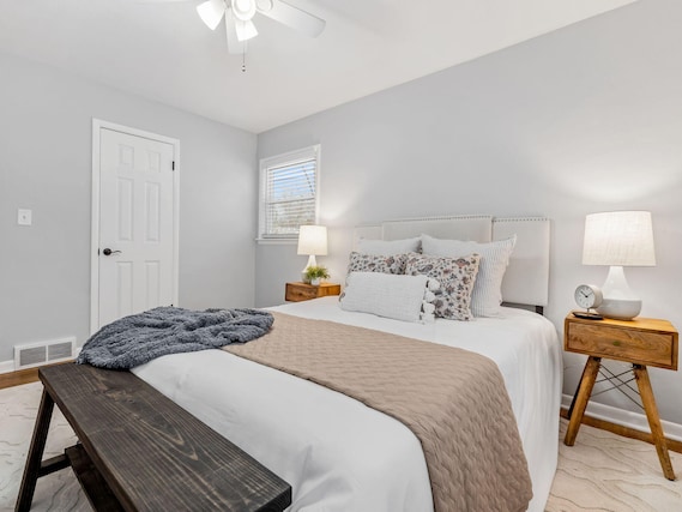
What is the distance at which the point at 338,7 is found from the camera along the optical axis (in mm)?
2122

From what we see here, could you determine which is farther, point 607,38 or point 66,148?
point 66,148

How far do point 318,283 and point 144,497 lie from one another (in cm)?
283

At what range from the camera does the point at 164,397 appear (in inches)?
41.6

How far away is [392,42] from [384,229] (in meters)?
1.42

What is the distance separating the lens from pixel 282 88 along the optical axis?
3181 mm

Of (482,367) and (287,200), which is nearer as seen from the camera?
(482,367)

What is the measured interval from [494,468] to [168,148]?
3.84 metres

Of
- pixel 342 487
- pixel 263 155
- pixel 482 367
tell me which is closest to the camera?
pixel 342 487

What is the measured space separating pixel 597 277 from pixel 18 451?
3.37 metres

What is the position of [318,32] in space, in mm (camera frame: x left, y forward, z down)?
(136, 2009, -1294)

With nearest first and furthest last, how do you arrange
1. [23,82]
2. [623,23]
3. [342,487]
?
[342,487], [623,23], [23,82]

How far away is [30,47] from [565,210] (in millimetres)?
4045

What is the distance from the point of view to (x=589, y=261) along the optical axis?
1.96 meters

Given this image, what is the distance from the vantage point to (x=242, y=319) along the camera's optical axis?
1.66 meters

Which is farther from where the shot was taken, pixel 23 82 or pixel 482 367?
pixel 23 82

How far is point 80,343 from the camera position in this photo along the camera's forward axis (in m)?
3.01

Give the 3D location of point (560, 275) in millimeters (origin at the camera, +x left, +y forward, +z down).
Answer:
(-1457, 2382, 127)

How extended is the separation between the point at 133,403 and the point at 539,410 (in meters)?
1.65

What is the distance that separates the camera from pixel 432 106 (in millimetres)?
2939

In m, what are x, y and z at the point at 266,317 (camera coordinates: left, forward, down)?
(0.38, 1.76, 0.31)

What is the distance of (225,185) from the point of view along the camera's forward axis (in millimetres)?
4133

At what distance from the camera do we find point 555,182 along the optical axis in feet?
7.85
